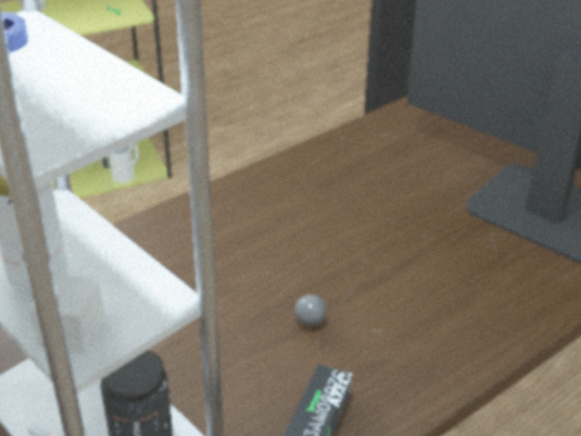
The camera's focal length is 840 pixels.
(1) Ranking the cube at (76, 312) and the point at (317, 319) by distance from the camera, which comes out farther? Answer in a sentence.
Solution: Comparing the point at (317, 319) and the cube at (76, 312), the more distant object is the point at (317, 319).
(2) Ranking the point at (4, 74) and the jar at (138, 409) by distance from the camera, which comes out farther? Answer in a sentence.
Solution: Comparing the jar at (138, 409) and the point at (4, 74), the more distant object is the jar at (138, 409).
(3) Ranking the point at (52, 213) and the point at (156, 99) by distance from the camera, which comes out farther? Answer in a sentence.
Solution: Comparing the point at (156, 99) and the point at (52, 213), the more distant object is the point at (52, 213).
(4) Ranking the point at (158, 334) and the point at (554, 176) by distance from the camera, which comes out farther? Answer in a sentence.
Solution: Comparing the point at (554, 176) and the point at (158, 334), the more distant object is the point at (554, 176).
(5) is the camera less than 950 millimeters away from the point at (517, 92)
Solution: No
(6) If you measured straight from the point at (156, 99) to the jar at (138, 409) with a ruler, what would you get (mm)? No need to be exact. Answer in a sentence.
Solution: As the crow flies, the point at (156, 99) to the jar at (138, 409) is 371 millimeters.
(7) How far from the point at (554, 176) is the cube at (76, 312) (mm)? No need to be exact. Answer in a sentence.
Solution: As the crow flies, the cube at (76, 312) to the point at (554, 176) is 801 millimeters.
